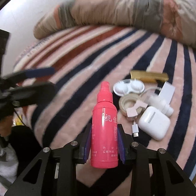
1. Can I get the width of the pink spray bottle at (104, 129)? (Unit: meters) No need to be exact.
0.03 meters.
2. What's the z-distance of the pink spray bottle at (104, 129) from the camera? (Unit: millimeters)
92 millimeters.
